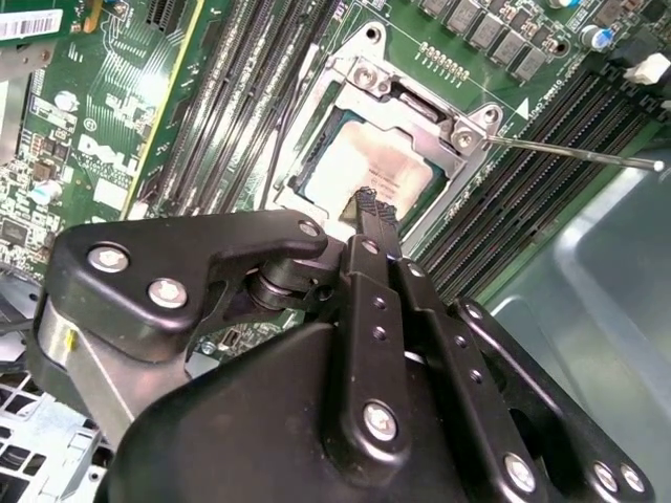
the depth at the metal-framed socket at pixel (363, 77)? approximately 0.154 m
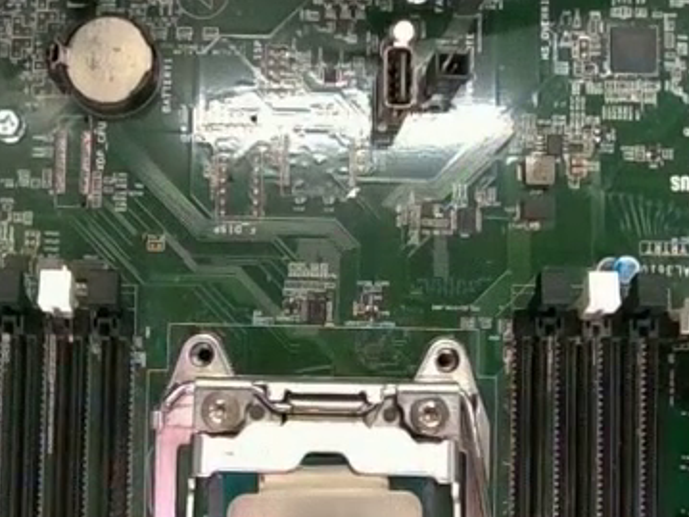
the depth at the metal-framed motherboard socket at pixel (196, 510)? approximately 0.164 m
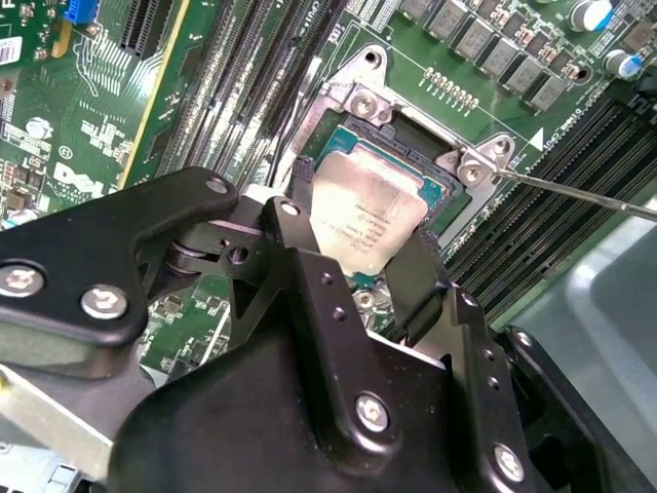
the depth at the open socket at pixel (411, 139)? approximately 0.146 m
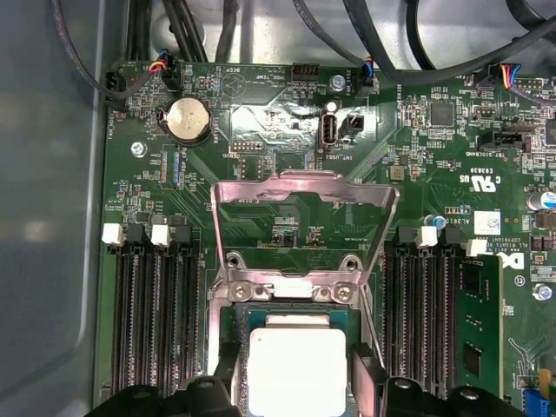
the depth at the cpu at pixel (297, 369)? approximately 0.144 m
